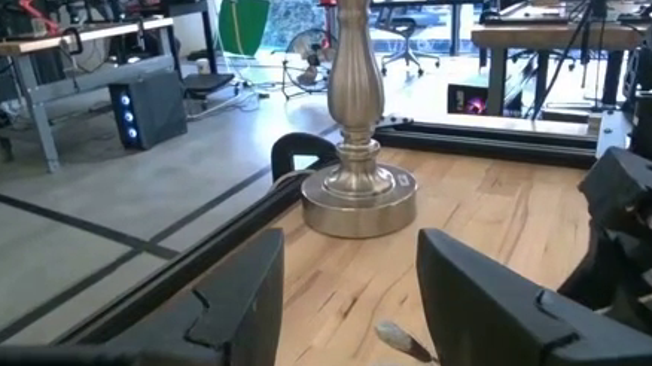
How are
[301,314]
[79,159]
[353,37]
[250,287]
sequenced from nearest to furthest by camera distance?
[250,287] < [301,314] < [353,37] < [79,159]

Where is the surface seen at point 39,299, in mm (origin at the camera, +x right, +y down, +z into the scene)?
(-1082, 441, 1787)

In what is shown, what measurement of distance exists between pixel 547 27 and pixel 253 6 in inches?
144.20

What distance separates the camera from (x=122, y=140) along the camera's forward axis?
344.5cm

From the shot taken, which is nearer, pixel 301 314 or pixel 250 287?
pixel 250 287

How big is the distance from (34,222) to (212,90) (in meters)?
2.050

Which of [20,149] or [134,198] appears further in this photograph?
[20,149]

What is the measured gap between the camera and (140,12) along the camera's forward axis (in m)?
3.586

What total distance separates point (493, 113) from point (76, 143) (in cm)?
311.7

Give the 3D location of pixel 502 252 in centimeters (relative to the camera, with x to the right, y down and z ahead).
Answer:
(16.0, 6.3, 44.5)

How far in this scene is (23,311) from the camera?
1.725 meters

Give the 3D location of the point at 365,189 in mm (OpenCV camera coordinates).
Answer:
(40, 7, 498)

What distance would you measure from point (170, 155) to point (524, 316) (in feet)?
10.913

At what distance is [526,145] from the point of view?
2.115ft

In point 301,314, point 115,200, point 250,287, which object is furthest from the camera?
point 115,200

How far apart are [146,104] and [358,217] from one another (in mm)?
3202

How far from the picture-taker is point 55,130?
13.096 feet

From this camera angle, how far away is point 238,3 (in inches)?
189.99

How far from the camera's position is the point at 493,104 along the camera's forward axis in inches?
71.25

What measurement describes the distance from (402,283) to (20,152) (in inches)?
154.11

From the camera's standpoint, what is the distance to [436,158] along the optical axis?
0.662 meters

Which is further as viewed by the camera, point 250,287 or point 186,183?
point 186,183

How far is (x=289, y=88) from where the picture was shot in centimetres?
448.0
